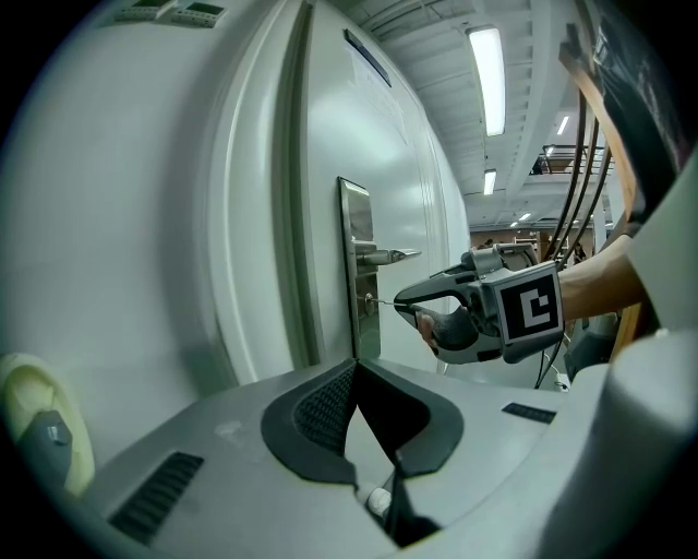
Which has the lower depth value, the plate seen at (357, 263) or the thin key seen at (382, 301)? Tell me briefly.
=> The plate, by the look of it.
I want the one farther from the camera, the handle seen at (387, 257) or point (285, 200). Tell me briefly.
=> My answer is the handle seen at (387, 257).
Can you tell how far point (359, 176) is from the camera? Tell me briefly.
=> It's roughly 266 millimeters from the lens.
Which is at less depth: point (315, 205) or point (398, 155)? Tell me briefly.
=> Point (315, 205) is closer.
How far back from the lens is point (343, 320)? Tell me briefly.
=> 236 millimeters or so.
